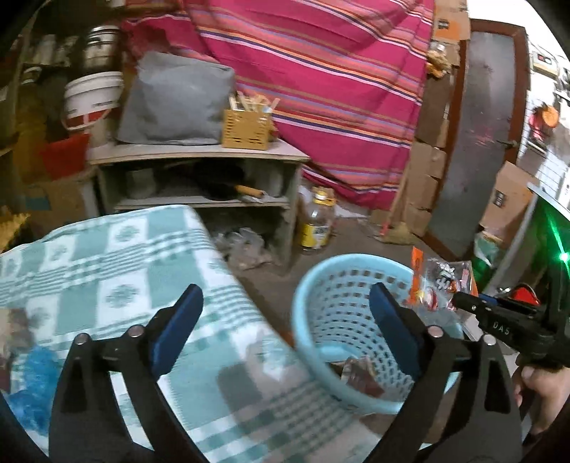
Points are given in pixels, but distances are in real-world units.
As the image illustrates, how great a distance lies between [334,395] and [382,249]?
1.32 m

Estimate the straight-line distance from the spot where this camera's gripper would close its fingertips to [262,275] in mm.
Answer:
894

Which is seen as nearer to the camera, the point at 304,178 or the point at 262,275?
the point at 262,275

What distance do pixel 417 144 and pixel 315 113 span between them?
2.987 feet

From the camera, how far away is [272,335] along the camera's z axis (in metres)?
0.22

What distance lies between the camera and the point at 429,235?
1.43m

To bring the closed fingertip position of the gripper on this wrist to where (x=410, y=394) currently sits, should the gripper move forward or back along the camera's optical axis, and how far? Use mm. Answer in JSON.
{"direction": "back", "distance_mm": 88}

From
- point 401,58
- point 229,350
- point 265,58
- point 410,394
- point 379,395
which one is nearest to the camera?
point 410,394

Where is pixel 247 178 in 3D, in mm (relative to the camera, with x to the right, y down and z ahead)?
(-161, -207, 916)

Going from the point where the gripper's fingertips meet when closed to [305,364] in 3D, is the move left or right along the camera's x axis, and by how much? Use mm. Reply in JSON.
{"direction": "right", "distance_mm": 21}

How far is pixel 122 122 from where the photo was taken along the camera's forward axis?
65.6 cm

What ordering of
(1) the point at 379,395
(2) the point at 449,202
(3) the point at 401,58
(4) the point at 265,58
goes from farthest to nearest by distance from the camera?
(2) the point at 449,202
(3) the point at 401,58
(4) the point at 265,58
(1) the point at 379,395

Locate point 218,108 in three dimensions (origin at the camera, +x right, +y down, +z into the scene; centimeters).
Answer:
(-22.8, -40.9, 66.1)

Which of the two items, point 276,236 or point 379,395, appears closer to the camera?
point 379,395

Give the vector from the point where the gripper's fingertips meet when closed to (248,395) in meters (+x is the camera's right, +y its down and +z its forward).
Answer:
(-0.033, 0.118, 0.024)

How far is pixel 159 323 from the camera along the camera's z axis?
2.85 inches

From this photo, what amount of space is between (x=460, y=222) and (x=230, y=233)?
58.37 inches

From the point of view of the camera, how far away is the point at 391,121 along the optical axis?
1157mm

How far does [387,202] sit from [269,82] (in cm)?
116.5

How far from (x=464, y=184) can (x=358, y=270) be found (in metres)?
1.40

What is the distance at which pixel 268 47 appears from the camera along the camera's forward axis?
775mm

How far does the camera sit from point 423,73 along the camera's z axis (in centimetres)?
100.8

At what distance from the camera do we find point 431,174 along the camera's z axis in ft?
4.46

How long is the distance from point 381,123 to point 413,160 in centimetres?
47.9

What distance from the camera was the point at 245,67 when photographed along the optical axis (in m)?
0.80

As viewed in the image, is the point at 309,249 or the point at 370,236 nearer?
the point at 309,249

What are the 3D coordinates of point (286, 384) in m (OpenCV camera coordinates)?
(0.001, 0.148, 0.168)
